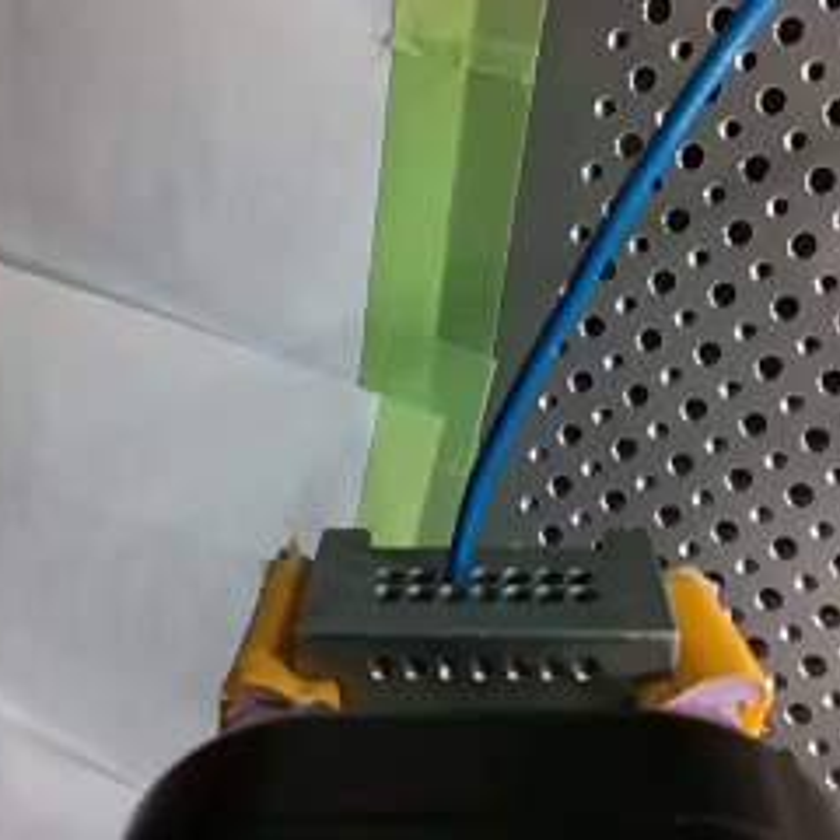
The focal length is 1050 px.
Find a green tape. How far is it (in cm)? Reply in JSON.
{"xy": [463, 43], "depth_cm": 34.7}
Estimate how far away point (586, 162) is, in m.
0.346
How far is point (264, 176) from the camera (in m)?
0.387
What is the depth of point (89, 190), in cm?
42.0
